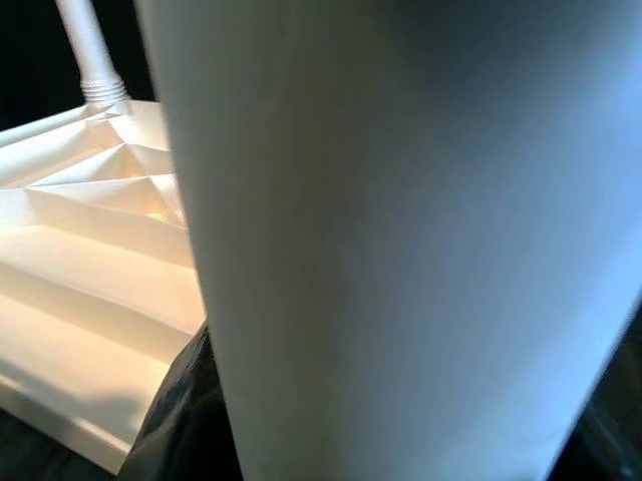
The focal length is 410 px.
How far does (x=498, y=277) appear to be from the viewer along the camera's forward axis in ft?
0.17

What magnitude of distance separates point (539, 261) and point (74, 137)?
0.45 metres

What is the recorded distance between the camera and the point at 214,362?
0.07 metres

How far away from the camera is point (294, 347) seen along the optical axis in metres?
0.06

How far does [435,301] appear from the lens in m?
0.05

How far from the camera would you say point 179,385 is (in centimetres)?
6.4

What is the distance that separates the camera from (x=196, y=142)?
5.8 centimetres

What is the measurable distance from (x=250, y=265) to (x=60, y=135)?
1.353 feet

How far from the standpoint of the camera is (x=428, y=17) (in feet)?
0.14

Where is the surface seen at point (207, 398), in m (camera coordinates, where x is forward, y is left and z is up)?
(0.061, 0.017, -0.025)

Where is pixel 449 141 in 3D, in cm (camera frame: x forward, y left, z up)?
(4.7, -1.5, 1.1)

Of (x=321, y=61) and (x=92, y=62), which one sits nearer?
(x=321, y=61)

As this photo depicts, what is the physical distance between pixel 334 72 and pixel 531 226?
0.03 meters

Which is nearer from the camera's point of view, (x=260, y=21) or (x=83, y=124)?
(x=260, y=21)

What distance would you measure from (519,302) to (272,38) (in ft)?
0.15

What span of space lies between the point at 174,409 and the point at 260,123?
0.143 ft

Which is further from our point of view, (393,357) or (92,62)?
(92,62)

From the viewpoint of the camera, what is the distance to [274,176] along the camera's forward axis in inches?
2.06

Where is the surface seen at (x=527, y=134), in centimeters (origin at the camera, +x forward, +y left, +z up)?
(4.7, -2.4, 1.2)

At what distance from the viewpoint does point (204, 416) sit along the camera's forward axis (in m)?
0.06
